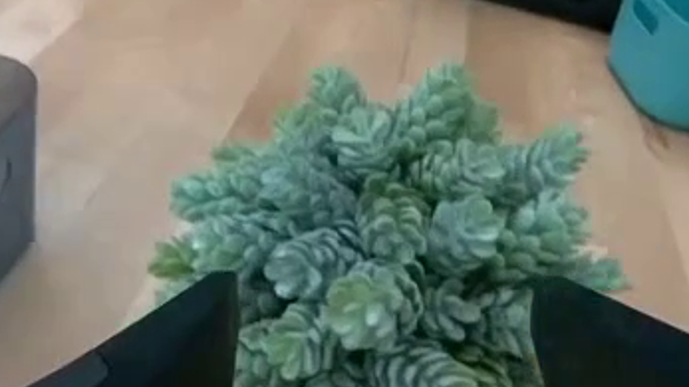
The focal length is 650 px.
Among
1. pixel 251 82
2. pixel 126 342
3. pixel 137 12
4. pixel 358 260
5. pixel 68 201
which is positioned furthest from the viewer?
pixel 137 12

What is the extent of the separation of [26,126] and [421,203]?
0.17 meters

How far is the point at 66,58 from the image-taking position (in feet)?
1.36

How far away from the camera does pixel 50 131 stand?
1.179 ft

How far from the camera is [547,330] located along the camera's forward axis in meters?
0.10

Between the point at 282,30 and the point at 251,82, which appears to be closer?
the point at 251,82

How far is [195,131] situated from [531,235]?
0.837ft

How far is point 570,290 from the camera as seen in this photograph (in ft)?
0.32

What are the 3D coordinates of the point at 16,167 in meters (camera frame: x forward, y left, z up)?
(0.260, 0.137, 0.011)

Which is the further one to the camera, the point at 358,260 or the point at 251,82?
the point at 251,82

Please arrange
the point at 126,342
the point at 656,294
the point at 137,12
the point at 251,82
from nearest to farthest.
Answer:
the point at 126,342 < the point at 656,294 < the point at 251,82 < the point at 137,12

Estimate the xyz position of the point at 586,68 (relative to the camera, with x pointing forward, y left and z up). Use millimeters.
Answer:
(557, -205, 107)

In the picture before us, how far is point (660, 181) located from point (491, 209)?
1.090ft

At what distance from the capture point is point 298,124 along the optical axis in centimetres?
20.6

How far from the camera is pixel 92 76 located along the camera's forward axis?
406mm

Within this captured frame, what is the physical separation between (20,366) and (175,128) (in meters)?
0.17

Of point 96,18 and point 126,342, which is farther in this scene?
point 96,18

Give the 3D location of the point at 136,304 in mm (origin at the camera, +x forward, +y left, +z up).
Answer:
(288, 95, -51)

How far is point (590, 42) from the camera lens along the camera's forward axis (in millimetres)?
596

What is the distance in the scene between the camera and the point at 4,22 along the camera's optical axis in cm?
43.0

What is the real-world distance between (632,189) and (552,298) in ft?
1.23

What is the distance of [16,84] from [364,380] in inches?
7.70

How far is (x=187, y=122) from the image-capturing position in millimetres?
392
